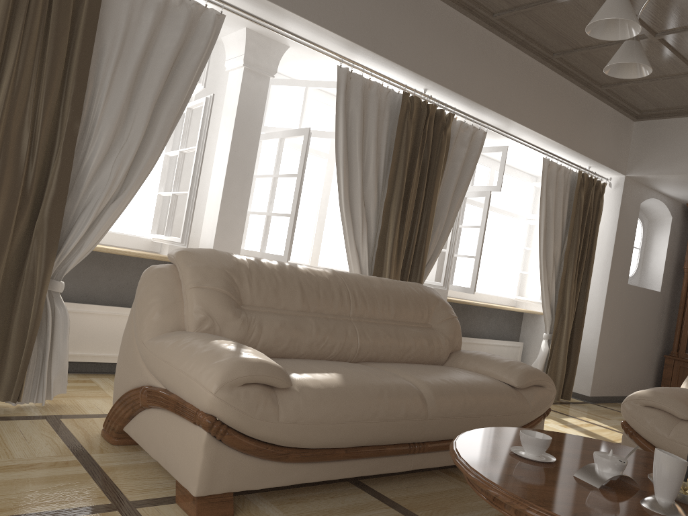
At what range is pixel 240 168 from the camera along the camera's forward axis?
3.88 m

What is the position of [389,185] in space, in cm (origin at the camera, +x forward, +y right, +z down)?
(414, 31, -51)

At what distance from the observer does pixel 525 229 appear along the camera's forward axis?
21.9 ft

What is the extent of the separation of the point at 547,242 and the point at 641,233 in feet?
6.45

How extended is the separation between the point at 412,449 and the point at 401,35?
8.73 ft

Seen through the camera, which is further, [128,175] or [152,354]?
[128,175]

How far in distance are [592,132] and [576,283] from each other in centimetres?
144

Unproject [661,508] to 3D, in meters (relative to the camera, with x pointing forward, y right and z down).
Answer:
(1.64, 0.88, 0.69)

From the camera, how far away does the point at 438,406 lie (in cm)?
265

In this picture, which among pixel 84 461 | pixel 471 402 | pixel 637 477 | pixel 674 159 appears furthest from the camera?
pixel 674 159

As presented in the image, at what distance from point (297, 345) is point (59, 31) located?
1816mm

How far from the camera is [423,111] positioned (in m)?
4.25

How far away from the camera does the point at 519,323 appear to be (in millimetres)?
6612

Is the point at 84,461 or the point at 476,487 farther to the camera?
the point at 84,461

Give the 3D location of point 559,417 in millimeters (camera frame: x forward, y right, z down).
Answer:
(4887, 1766, 1309)

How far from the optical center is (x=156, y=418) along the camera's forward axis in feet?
7.45

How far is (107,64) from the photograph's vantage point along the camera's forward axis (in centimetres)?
296

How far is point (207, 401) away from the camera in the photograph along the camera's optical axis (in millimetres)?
1968

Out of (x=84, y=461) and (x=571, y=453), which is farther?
(x=84, y=461)

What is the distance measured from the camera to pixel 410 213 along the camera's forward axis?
432cm

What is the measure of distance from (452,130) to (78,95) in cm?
274

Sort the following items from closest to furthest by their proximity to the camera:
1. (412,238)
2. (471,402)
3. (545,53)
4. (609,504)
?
(609,504)
(471,402)
(412,238)
(545,53)

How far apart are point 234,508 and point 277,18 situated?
269 cm
